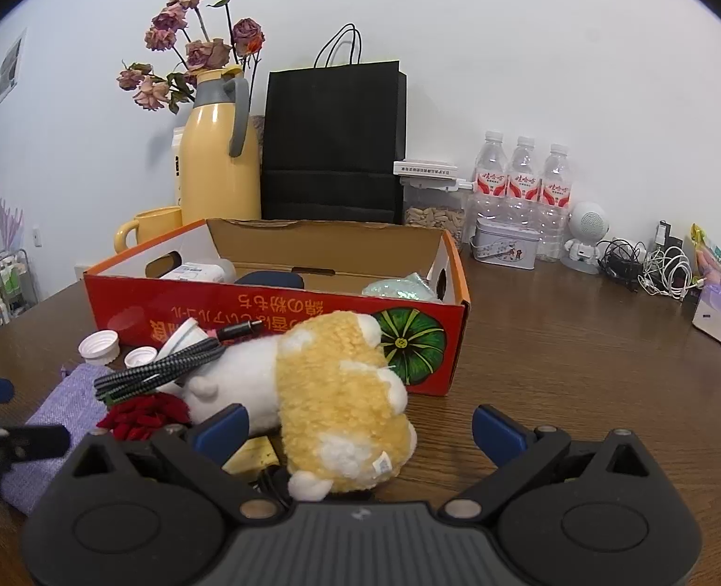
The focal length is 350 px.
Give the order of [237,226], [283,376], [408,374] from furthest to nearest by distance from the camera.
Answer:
[237,226] → [408,374] → [283,376]

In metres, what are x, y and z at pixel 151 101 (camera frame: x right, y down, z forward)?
(-0.384, -0.366, 0.489)

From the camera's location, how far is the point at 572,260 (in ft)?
1.894

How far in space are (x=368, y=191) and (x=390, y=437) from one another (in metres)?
0.504

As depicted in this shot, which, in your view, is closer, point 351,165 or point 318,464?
point 318,464

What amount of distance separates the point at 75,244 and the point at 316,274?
118.5cm

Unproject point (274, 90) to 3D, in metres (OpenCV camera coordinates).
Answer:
(-0.159, -0.383, 0.559)

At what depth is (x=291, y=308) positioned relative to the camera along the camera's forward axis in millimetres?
217

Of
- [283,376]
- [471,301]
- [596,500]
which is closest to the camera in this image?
[596,500]

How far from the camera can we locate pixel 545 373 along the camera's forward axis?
0.257 metres

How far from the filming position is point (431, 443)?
189 mm

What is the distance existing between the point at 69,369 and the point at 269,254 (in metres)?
0.292

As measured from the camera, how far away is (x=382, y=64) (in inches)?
19.12

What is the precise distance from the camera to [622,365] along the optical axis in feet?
0.870

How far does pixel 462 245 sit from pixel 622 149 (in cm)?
41.5

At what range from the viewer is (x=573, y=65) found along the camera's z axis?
18.83 inches

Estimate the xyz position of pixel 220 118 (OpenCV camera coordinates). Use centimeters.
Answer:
(-21.5, -27.5, 46.1)

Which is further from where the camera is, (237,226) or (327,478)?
(237,226)

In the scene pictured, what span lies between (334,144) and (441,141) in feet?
0.687

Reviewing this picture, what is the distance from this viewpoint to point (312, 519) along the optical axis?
0.050 metres

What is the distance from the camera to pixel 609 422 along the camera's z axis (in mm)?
196

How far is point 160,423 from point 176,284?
10.8 centimetres

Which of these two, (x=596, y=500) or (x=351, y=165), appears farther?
(x=351, y=165)
